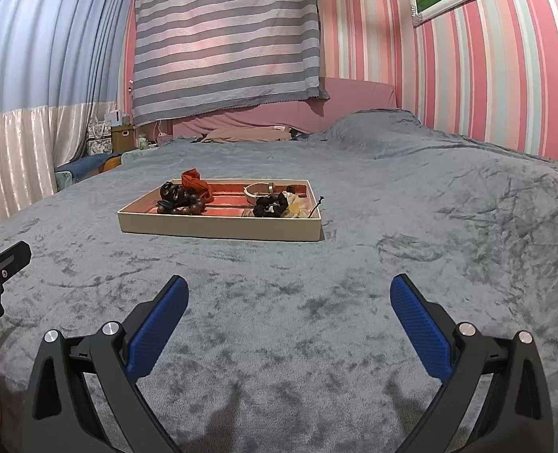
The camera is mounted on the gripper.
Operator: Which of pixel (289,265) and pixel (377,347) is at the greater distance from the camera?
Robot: Pixel (289,265) is farther.
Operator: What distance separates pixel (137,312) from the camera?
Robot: About 7.7 centimetres from the camera.
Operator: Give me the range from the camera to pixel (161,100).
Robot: Maybe 180.6 centimetres.
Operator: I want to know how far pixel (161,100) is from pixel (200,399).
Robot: It comes to 230.3 centimetres.
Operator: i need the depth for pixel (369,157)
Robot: Approximately 92.7 centimetres.
